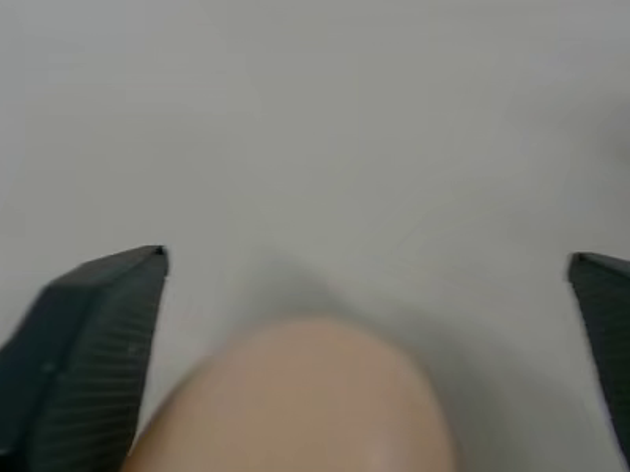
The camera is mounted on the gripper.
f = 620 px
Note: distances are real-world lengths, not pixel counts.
Now find how far pixel x=101, y=269 is from pixel x=361, y=279.
Answer: 58 mm
Give the 3D distance separating pixel x=347, y=466 and pixel x=424, y=318.
Answer: 51 mm
Estimate depth: pixel x=101, y=269.
Answer: 86 mm
Check whether the distance from the camera to pixel x=613, y=276 exceeds 60 mm.
Answer: Yes
Report the point-to-point distance between pixel x=244, y=453 and pixel x=624, y=302.
Answer: 54 mm
Identify whichever of pixel x=424, y=318 and pixel x=624, y=302 lies farther from the camera.
Answer: Pixel x=424, y=318
